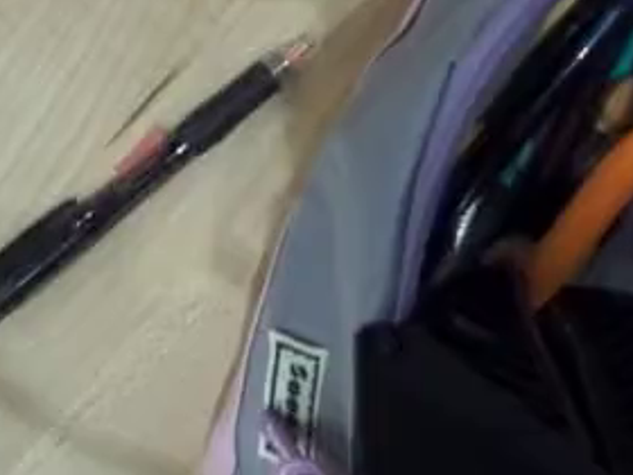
The distance between the camera and pixel (258, 32) comes out to 0.258 meters.
The camera is separated from pixel (209, 166) by 0.264 meters.
Pixel (423, 98) has a depth from the camera of 0.183 meters.
Subtracting the depth of pixel (412, 123) from that of pixel (66, 286) gives 0.085 meters.
From the lens, pixel (107, 347) is about 0.272 meters away.
The distance between the lens and pixel (254, 14) is 0.257 meters.
